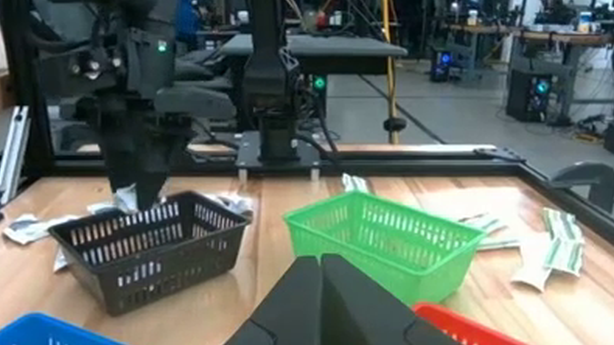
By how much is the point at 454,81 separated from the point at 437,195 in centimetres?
418.8

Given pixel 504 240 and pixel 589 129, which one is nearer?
pixel 504 240

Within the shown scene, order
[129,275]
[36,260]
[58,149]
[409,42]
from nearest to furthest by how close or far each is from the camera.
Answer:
[129,275] < [36,260] < [58,149] < [409,42]

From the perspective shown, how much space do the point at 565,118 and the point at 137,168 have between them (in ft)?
13.656

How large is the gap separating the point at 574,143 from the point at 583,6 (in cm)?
98.1

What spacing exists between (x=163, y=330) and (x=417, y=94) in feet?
13.968

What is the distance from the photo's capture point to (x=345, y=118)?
3613mm

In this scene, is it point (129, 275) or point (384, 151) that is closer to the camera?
point (129, 275)

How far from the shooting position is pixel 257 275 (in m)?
0.479

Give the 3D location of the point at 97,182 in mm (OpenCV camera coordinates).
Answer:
(-307, 15, 718)

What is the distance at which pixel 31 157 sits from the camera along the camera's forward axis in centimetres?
73.2

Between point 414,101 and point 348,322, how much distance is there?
430.6cm

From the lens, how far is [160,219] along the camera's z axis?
517 mm

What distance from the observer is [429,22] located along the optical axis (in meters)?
4.245

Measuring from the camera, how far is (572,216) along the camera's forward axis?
64.3 cm

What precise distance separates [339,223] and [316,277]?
441mm

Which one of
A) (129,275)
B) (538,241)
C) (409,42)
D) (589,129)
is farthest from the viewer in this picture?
(409,42)

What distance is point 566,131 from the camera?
157.11 inches

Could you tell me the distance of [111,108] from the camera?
395mm

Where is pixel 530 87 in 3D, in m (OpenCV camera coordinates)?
(1.710, -0.647, 3.996)

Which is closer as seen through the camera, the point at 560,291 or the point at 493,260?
the point at 560,291

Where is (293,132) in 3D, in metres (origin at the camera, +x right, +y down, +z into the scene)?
(-0.022, -0.059, 0.758)

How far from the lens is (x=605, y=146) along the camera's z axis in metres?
3.653
